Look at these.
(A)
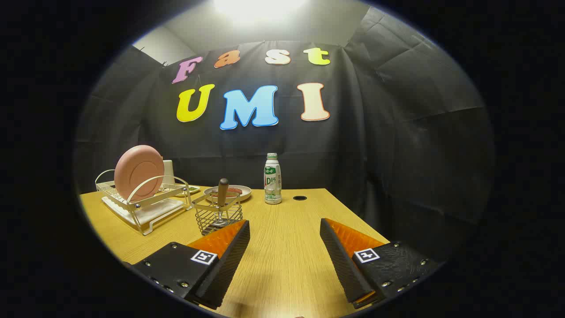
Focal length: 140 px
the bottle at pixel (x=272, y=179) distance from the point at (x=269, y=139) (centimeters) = 36.1
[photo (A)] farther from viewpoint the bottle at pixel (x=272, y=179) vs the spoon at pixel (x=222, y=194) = bottle
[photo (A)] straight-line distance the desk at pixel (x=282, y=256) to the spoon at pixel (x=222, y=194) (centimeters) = 15.8
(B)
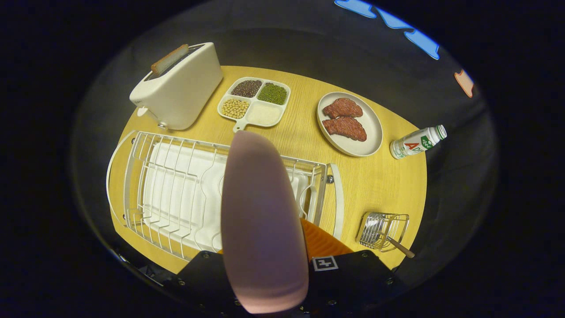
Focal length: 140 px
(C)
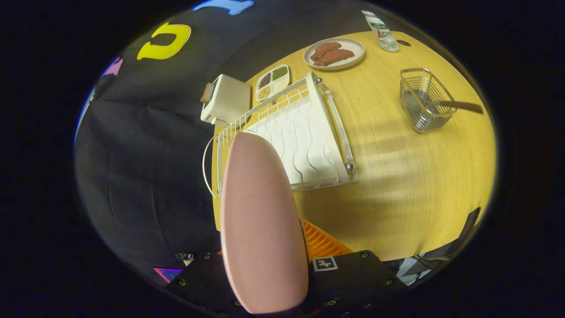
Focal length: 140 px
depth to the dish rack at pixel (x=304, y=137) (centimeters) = 34.1
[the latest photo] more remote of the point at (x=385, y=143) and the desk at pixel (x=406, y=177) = point at (x=385, y=143)
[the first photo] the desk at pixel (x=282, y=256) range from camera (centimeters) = 20.0
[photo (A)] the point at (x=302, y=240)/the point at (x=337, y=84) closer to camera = point at (x=302, y=240)
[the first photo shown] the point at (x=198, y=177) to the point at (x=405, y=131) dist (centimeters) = 111.8
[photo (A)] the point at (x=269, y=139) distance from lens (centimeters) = 77.3
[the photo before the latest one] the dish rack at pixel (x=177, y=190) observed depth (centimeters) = 23.8
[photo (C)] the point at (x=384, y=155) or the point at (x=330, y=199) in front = point at (x=384, y=155)
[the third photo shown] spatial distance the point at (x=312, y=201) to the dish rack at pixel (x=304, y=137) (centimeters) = 17.4
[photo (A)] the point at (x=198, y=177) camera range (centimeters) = 76.2
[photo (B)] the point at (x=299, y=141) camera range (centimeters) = 31.7
